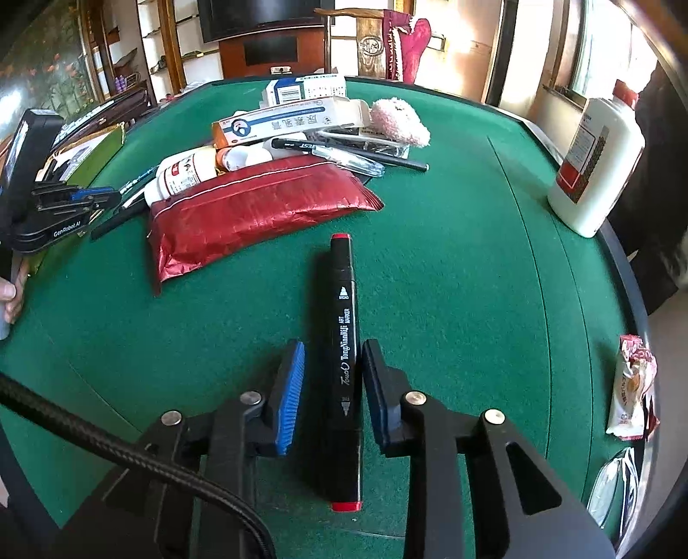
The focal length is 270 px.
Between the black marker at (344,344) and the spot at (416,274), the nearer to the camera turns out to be the black marker at (344,344).
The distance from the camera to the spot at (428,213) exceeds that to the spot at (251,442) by 13.1 centimetres.
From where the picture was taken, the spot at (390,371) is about 9.2 centimetres away.
